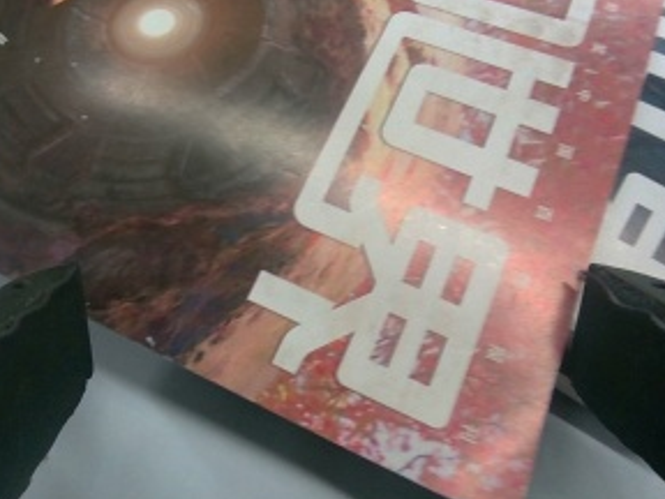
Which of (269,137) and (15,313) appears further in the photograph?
(269,137)

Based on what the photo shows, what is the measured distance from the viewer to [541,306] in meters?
0.088

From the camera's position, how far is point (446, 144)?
98 mm

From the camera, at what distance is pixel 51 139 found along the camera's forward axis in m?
0.097

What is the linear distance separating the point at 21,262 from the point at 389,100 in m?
0.077

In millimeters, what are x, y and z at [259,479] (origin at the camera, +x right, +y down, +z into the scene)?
(-15, 46, 99)

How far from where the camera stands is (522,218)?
9.3 centimetres

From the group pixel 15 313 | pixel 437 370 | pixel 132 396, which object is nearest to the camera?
pixel 15 313

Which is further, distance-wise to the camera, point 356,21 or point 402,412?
point 356,21

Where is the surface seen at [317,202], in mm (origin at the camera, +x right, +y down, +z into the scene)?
(-3, -9, 94)

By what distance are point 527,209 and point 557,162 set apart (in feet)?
0.037

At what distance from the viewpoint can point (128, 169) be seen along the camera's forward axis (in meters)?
0.095

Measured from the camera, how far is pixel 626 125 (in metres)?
0.106

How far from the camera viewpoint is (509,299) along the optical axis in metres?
0.088

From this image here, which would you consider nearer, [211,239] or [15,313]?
[15,313]

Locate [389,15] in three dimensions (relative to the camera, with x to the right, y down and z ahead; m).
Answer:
(0.012, -0.050, 0.108)

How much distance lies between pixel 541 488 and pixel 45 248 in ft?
0.350

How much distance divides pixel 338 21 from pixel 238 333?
69mm

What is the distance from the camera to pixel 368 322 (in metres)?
0.086

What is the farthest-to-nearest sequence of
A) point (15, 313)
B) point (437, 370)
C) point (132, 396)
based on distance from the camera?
1. point (132, 396)
2. point (437, 370)
3. point (15, 313)

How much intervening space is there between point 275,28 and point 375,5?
22mm

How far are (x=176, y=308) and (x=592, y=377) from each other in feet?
0.225

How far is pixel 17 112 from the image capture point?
0.099m
